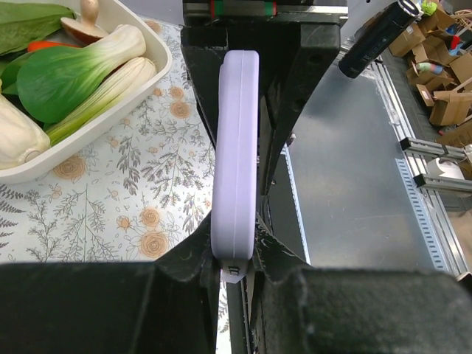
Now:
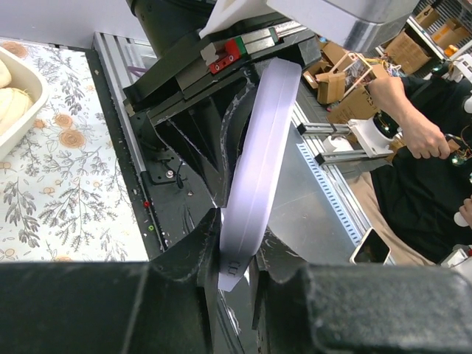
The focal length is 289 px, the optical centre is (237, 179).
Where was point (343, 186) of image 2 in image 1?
[441, 216]
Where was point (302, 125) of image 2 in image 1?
[406, 139]
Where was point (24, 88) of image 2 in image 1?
[153, 59]
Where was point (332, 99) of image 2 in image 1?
[449, 122]
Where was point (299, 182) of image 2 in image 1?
[389, 199]
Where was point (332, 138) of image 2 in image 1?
[440, 161]
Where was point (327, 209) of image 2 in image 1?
[416, 234]
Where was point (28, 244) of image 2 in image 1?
[128, 191]
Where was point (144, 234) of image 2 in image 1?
hidden
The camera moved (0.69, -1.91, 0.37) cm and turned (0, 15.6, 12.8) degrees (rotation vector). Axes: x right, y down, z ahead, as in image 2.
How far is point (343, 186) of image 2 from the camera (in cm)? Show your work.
In image 1: (441, 216)
Lens distortion: small
With the camera's turn undone = (441, 216) rotated by (0, -15.6, -12.8) degrees = (343, 179)
Disparity in y = 179 - 186 = -7 px, too small to triangulate
Estimated depth ≈ 83.2 cm
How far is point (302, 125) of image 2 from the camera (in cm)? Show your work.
In image 1: (406, 139)
Lens distortion: small
With the camera's turn undone = (406, 139) rotated by (0, -15.6, -12.8) degrees = (302, 119)
Disparity in y = 119 - 125 = -6 px, too small to triangulate
Estimated depth ≈ 85.6 cm
